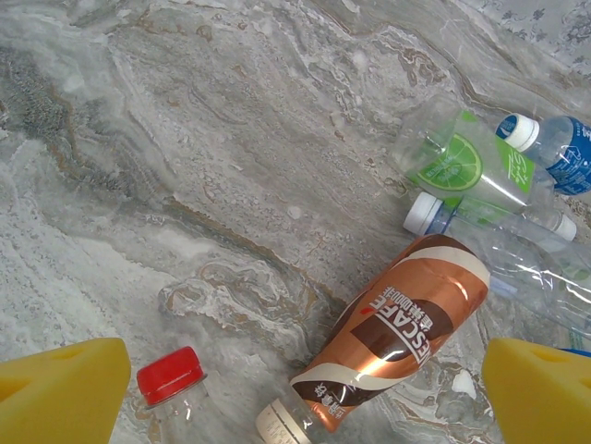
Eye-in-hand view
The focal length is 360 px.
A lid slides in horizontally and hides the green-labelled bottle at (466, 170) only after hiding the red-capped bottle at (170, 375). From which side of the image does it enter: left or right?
Left
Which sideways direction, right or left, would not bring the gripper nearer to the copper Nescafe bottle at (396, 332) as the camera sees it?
Left
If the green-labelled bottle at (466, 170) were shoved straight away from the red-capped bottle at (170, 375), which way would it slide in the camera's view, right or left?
Right
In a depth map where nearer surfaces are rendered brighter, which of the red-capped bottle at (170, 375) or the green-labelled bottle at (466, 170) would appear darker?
The green-labelled bottle
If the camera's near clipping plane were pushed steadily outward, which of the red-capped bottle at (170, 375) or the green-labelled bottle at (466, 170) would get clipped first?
The red-capped bottle
